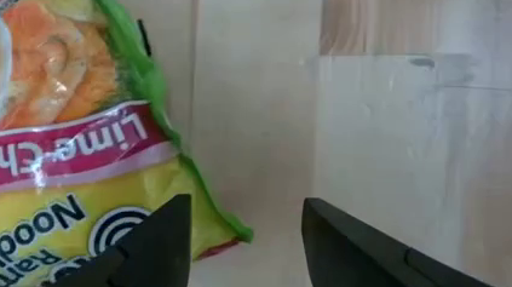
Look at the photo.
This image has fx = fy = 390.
Query: Am I, at my fingertips, closer than 4 centimetres to the Lime Chili Shrimp ramen packet at pixel (6, 161)?
Result: No.
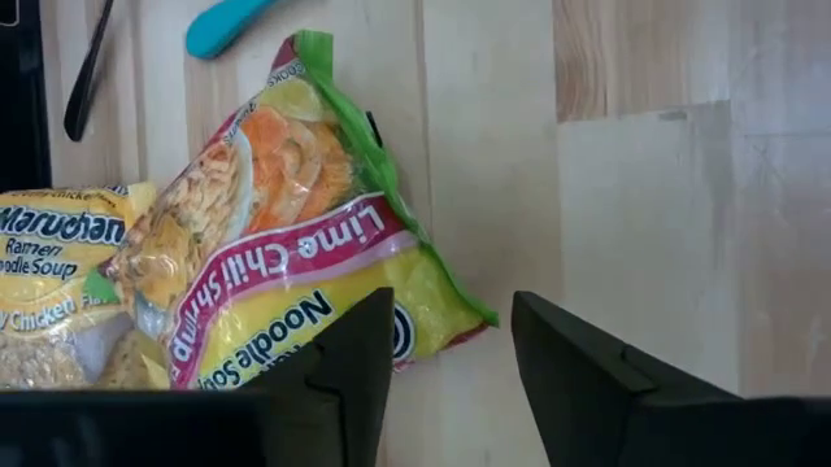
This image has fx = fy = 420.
Query: Am I, at my fingertips, closer than 4.4 centimetres to the Lime Chili Shrimp ramen packet at pixel (278, 232)?
Result: No.
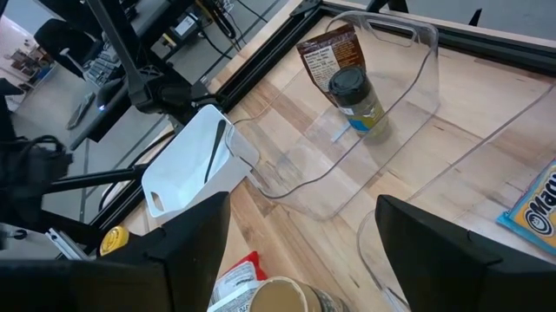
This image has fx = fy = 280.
Query: Am I, at my fingertips, closer than 60 centimetres to the brown packet at pixel (331, 52)?
Result: Yes.
